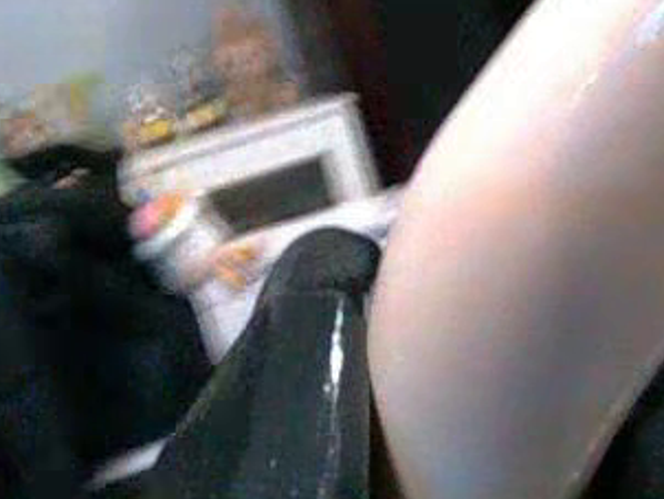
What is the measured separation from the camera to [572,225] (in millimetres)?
57

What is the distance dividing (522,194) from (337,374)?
1.8 centimetres

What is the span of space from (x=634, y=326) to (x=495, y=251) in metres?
0.011

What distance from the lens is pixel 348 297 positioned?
71mm

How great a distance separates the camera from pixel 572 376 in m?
0.060

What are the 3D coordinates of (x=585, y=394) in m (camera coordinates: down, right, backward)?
(0.010, 0.017, -0.061)

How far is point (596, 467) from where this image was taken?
66mm

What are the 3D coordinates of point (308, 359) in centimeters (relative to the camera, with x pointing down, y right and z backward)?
(0.8, -0.2, -6.4)

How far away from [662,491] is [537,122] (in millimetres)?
26

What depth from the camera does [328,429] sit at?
59 mm

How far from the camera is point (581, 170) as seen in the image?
57 mm

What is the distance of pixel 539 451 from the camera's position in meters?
0.062

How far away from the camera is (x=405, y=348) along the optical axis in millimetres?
65

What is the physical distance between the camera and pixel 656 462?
2.40 inches

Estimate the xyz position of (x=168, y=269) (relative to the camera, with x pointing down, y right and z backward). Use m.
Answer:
(0.016, -0.141, -0.779)
